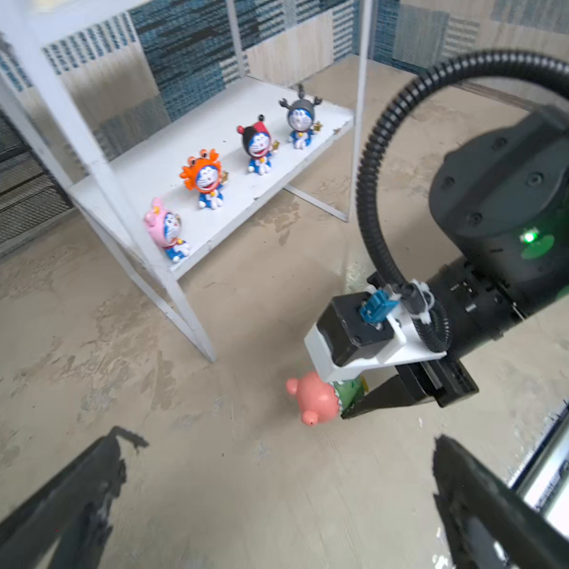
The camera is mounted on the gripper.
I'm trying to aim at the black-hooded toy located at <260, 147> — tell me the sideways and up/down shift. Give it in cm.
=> 1.3 left; 5.2 up
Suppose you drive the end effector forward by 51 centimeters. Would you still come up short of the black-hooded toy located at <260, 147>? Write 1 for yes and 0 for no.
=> 0
